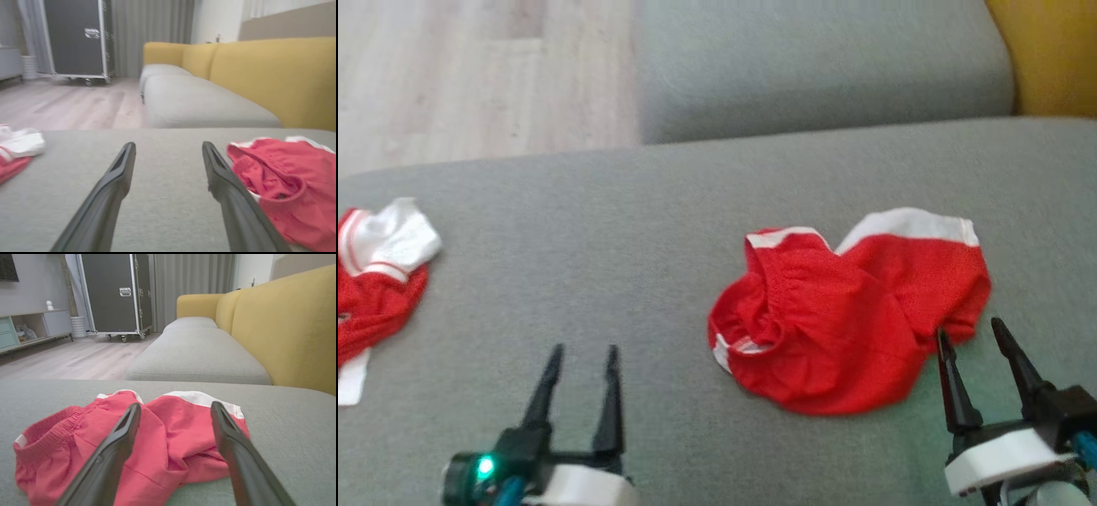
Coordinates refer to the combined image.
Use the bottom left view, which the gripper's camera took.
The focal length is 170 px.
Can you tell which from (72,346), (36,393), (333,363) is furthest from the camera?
(72,346)

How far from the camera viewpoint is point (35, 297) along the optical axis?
2.634 meters

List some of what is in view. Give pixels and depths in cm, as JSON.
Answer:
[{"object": "garment", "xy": [172, 428], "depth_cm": 23.6}]

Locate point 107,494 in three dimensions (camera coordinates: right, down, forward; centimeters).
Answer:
(-2.4, 4.5, 6.5)

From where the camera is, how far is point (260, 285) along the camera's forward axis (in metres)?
1.060

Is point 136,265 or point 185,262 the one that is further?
point 185,262

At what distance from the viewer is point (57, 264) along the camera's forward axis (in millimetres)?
3028

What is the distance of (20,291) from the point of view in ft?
7.913

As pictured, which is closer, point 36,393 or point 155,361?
point 36,393

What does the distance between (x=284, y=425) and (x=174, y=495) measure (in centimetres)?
21.8

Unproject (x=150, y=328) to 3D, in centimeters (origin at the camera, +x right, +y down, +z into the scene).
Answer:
(-34.7, -105.7, 366.1)

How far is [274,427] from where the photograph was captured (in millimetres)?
271

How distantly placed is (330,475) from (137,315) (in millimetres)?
2705

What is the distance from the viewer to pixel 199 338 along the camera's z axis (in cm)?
107.4

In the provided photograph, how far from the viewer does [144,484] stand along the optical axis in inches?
6.20

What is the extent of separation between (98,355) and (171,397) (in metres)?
2.078

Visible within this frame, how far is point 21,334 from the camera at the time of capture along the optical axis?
7.378 feet

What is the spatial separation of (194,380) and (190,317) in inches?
91.47
